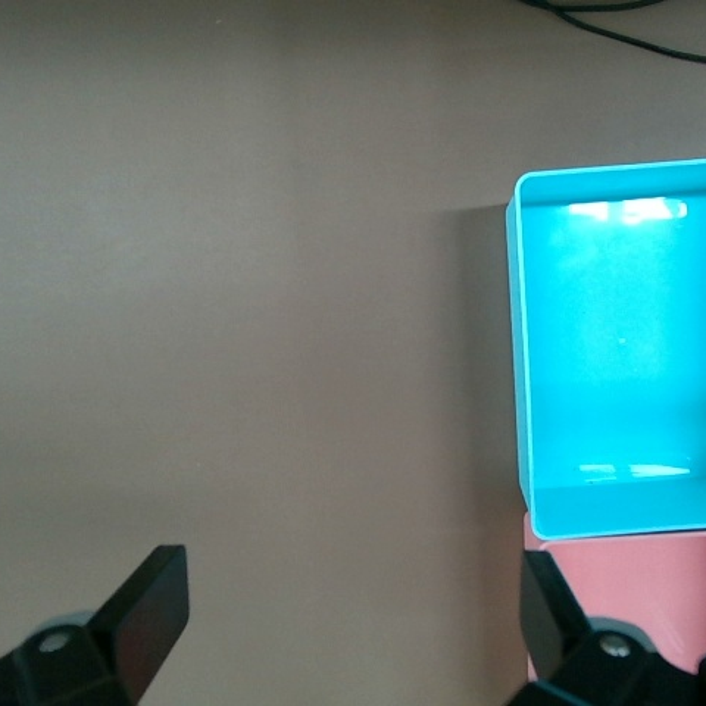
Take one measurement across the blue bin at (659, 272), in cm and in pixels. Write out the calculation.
Physical size ~ 32.2 cm
Edges: (654, 163), (672, 530)
Apparent size = sqrt((672 - 654)**2 + (530 - 163)**2) = 367 px
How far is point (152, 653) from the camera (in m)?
0.128
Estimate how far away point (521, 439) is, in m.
0.558
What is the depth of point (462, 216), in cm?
57.6
